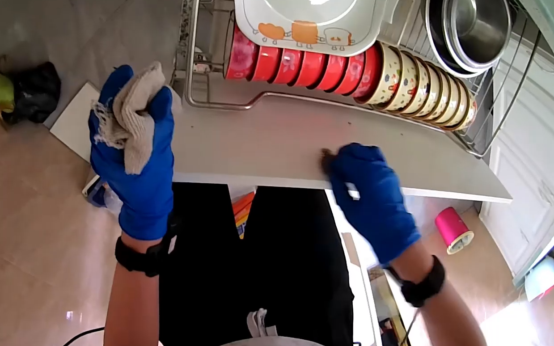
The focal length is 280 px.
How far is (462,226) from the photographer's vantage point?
174.4 centimetres

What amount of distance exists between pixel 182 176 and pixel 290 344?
9.73 inches

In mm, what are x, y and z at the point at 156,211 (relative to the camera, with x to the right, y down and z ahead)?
(-113, 35, 240)

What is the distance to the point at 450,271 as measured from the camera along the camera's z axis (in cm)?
173.6

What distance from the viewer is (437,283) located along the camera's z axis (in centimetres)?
23.4

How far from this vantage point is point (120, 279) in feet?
0.80

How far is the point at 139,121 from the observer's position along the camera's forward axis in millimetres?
169

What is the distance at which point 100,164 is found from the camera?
18.9cm

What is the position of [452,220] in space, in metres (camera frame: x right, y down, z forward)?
(1.353, 0.318, 1.767)

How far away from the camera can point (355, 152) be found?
0.30 meters

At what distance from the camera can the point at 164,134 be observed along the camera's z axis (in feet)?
0.68

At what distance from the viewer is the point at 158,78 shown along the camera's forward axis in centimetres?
18.1

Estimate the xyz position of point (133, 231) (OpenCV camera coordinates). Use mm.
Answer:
(-139, 56, 238)

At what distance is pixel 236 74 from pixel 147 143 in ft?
0.74
